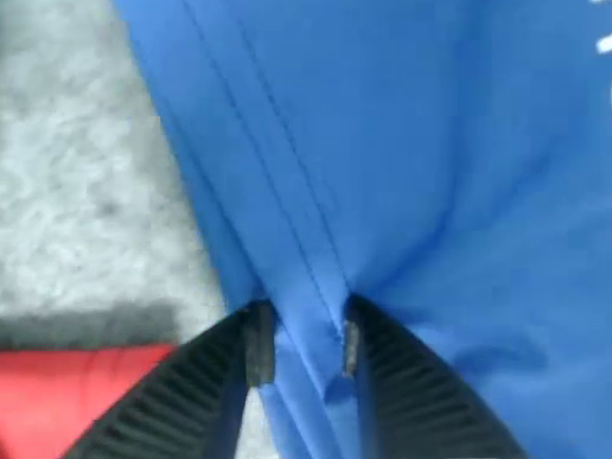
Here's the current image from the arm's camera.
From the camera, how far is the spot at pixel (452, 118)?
11.8 centimetres
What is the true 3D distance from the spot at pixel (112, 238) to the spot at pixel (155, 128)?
2.6 centimetres
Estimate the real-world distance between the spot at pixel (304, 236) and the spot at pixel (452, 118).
4.1 centimetres
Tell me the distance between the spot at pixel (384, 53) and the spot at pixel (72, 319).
8.9 centimetres
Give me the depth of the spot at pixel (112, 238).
11.6 centimetres
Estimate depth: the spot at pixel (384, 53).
11.0 centimetres
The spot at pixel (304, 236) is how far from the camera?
12.0 centimetres
